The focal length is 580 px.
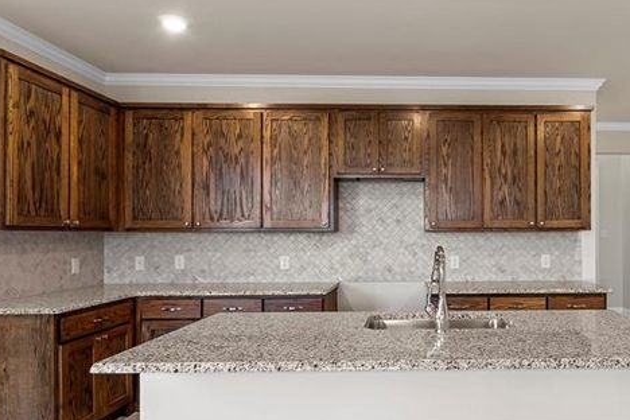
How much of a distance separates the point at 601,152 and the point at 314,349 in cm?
542

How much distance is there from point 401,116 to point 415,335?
8.68 feet

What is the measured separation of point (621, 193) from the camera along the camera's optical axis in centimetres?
809

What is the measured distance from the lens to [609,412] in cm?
202

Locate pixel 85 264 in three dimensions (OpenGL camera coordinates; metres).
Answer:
(-1.75, -0.44, -4.96)

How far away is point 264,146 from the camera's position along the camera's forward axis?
4.75 m

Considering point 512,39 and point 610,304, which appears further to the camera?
point 610,304

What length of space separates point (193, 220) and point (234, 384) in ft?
8.86

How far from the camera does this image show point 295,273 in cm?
501

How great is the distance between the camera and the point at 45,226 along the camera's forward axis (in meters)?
3.92

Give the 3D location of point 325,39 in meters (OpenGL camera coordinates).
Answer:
(0.09, 1.12, -3.94)

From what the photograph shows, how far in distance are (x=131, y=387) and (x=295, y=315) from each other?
2.14 m

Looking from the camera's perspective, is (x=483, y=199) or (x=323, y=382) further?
(x=483, y=199)

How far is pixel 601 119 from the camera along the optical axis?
20.0 feet

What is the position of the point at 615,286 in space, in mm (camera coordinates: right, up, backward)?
(4598, -1166, -8227)

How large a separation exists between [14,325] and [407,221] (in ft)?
9.19

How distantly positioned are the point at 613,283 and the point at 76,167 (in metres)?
7.42

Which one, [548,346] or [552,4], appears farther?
[552,4]

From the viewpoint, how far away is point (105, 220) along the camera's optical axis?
185 inches

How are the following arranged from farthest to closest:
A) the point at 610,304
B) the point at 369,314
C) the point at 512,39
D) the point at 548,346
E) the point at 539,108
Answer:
the point at 610,304 → the point at 539,108 → the point at 512,39 → the point at 369,314 → the point at 548,346

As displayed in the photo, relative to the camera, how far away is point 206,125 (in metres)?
4.83

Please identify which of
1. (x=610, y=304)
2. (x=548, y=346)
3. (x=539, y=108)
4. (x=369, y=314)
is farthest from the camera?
(x=610, y=304)

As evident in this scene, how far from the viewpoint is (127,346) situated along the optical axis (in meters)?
4.41
